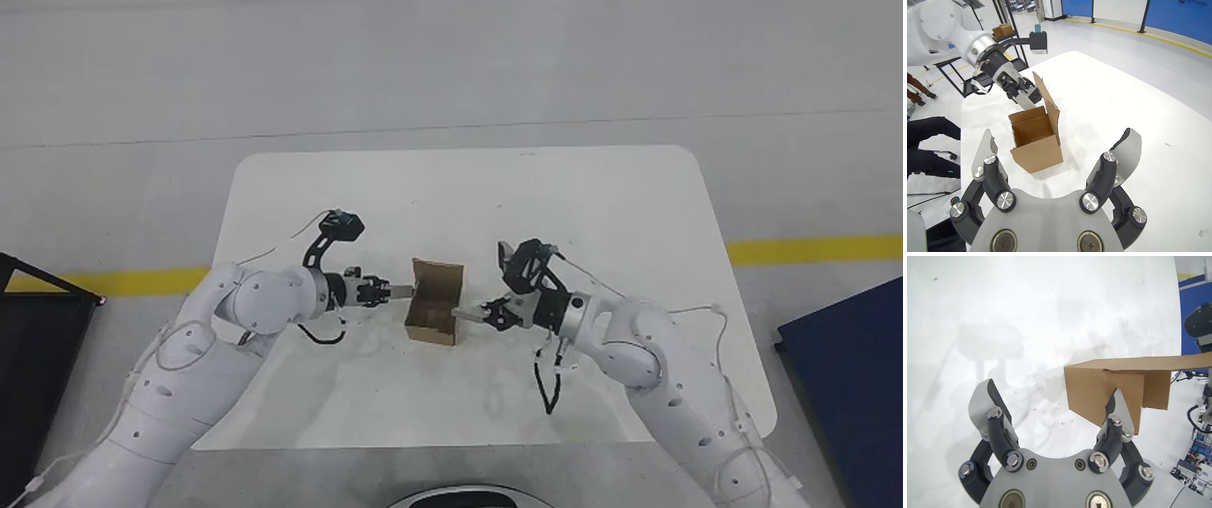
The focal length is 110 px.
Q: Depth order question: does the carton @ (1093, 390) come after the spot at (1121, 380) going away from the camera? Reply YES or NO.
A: YES.
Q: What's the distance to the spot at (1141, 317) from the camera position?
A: 27.6cm.
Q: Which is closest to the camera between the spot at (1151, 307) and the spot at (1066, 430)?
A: The spot at (1066, 430).
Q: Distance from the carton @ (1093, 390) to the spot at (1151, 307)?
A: 34.2cm.
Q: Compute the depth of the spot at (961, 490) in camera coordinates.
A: 14.9cm.
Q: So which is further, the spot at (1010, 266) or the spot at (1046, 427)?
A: The spot at (1046, 427).
